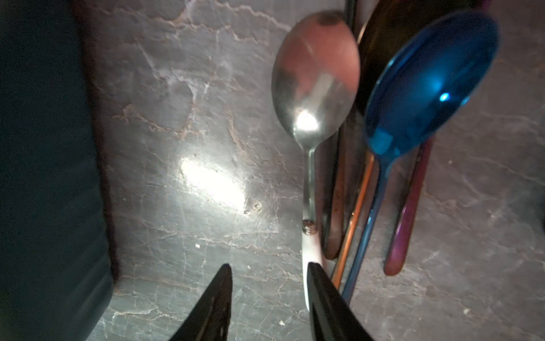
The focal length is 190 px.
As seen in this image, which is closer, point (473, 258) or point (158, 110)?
point (158, 110)

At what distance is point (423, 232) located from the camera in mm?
120

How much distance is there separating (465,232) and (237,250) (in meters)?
0.145

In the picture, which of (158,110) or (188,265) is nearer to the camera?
(158,110)

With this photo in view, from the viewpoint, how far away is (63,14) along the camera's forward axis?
0.080 metres

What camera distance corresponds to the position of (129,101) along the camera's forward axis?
9.8 centimetres

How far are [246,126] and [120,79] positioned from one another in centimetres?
6.6

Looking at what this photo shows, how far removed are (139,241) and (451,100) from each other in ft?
0.601

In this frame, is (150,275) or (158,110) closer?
(158,110)

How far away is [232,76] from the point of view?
9.2 centimetres

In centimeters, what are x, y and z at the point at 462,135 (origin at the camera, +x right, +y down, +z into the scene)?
(10.0, -1.5, 9.8)

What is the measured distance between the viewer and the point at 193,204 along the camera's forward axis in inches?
4.71

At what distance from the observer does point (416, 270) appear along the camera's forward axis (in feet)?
0.432

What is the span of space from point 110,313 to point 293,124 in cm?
21.4

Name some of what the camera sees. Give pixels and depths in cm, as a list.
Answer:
- purple-handled spoon (406, 212): 11.2 cm
- blue spoon (427, 79): 6.6 cm
- white handle (312, 250): 10.9 cm

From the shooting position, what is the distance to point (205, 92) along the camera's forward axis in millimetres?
95

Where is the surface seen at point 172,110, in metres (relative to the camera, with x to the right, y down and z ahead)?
(-0.050, -0.027, 0.099)

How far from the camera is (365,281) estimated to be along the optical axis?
5.41 inches
